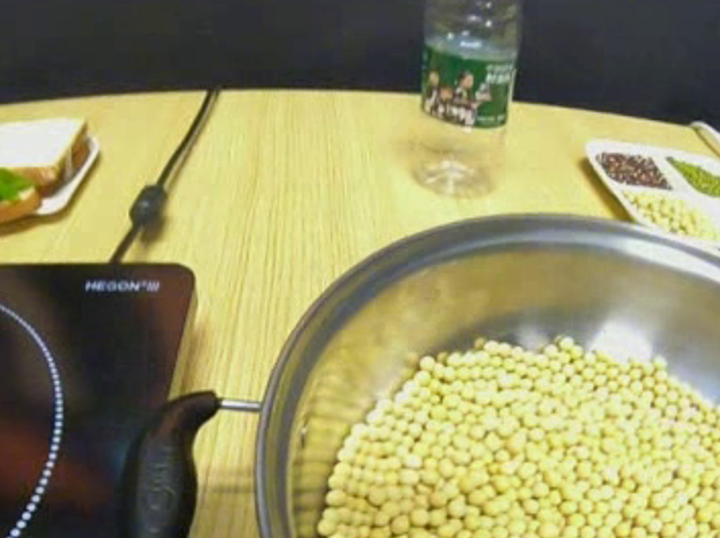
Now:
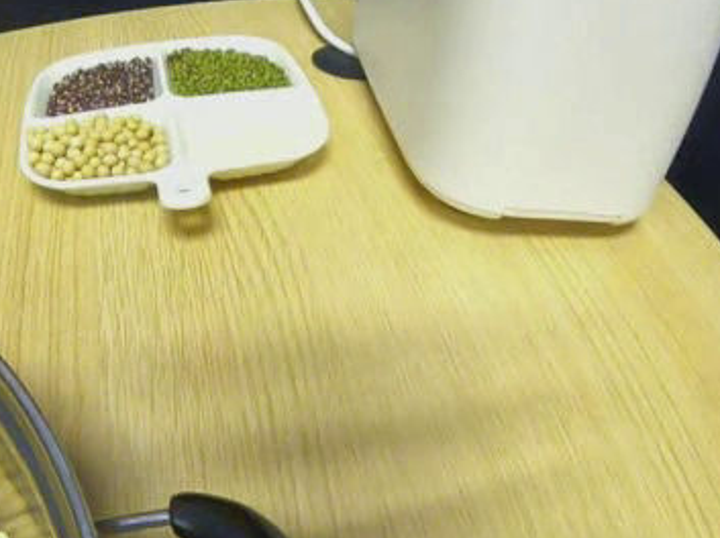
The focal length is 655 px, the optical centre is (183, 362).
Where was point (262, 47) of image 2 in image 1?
[719, 169]
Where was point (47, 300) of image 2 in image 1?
hidden
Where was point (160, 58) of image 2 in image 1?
[659, 159]
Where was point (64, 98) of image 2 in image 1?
[613, 172]
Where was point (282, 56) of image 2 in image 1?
out of view
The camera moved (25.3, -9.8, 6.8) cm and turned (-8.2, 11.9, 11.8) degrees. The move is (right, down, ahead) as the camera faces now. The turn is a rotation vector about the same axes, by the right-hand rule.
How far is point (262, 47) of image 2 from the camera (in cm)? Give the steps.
In image 1: (719, 169)
Lens distortion: too large to triangulate
Estimated depth ≈ 34.2 cm
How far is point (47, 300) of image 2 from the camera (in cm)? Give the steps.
In image 1: hidden, so can't triangulate
Estimated depth ≈ 25.7 cm
